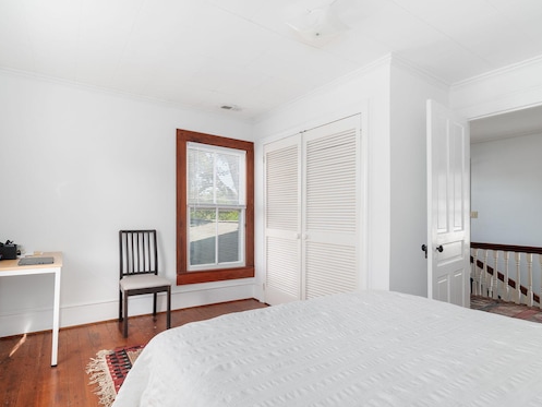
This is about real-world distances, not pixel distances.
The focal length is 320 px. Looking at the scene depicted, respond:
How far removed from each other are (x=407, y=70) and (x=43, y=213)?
3.73 m

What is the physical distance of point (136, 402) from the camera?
124 centimetres

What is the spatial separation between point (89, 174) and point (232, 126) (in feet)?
6.12

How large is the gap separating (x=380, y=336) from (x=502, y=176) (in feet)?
17.1

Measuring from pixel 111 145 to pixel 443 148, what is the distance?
3.36m

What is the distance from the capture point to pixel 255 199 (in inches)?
176

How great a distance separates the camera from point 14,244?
2.76 meters

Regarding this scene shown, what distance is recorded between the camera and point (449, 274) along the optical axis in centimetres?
291

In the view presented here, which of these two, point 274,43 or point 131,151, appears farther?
point 131,151

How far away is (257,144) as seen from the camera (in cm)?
449

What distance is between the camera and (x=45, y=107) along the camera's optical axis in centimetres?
322

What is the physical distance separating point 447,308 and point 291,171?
2.49 m

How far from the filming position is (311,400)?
85 cm

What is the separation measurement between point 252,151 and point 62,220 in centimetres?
243

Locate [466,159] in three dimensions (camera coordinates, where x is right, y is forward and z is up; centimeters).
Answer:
(193, 319, 43)

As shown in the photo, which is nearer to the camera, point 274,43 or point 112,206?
point 274,43

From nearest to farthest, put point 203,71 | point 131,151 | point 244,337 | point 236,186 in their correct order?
point 244,337, point 203,71, point 131,151, point 236,186

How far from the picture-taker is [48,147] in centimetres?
323

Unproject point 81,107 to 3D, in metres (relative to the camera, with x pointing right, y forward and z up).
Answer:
(-1.99, 3.39, 1.00)

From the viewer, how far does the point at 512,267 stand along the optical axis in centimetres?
424

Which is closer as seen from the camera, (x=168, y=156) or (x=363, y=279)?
(x=363, y=279)

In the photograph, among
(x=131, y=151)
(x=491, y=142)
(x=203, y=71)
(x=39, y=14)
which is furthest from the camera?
(x=491, y=142)

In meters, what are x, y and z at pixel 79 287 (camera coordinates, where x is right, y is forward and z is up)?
(-2.01, 3.34, -0.88)
